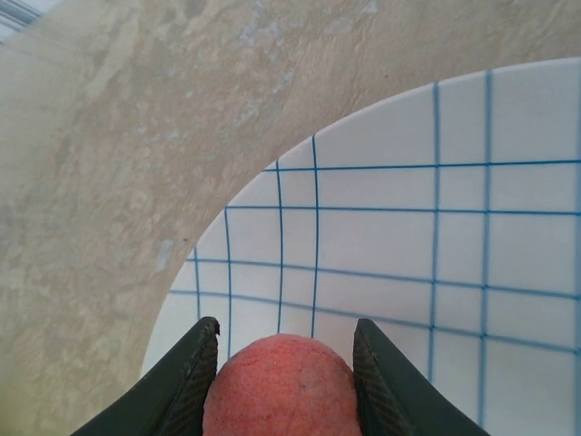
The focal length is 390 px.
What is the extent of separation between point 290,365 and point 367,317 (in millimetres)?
42

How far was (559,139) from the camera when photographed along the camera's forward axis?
0.303 ft

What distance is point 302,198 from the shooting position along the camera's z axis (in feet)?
0.404

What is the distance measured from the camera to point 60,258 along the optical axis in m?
0.202

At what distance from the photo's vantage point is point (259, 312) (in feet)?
0.433

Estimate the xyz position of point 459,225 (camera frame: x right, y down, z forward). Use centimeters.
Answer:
(4.5, 0.2, 10.4)

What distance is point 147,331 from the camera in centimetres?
16.6

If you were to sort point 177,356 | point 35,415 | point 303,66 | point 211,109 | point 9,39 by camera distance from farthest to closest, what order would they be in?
point 9,39, point 35,415, point 211,109, point 303,66, point 177,356

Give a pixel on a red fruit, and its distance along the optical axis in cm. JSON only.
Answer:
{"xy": [283, 392], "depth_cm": 7.5}

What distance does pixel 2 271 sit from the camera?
0.230 meters

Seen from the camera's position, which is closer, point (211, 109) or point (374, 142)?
point (374, 142)

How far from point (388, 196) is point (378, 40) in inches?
2.07

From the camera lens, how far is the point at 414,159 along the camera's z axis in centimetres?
10.8

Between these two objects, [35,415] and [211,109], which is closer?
[211,109]

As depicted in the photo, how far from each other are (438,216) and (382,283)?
25 millimetres

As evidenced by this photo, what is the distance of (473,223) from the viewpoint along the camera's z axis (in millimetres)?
102

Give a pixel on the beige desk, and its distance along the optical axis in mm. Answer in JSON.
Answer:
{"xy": [100, 171], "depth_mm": 190}

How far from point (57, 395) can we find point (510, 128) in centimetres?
23.0

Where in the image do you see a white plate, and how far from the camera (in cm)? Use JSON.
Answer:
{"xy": [481, 232], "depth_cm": 10.1}

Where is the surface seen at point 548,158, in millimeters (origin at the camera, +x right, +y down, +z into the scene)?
(63, -14, 94)
